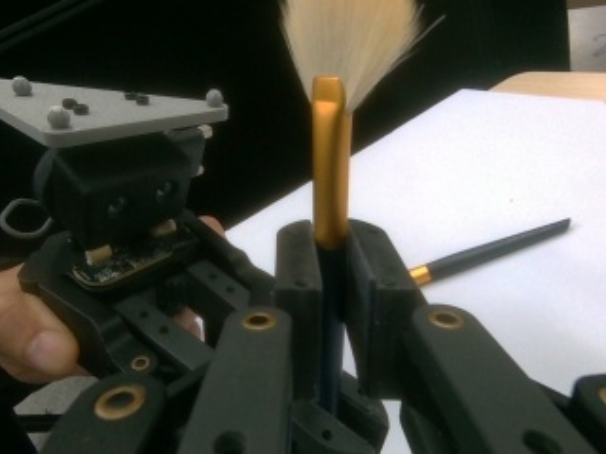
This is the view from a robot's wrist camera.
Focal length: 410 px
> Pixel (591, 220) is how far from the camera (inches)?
Approximately 11.5in
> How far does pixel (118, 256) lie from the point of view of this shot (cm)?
Approximately 14.5cm
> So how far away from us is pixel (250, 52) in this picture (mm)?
Approximately 772mm
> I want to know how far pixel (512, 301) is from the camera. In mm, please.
Approximately 263mm
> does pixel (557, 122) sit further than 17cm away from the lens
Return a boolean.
True
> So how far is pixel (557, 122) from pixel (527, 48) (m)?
Approximately 0.893m
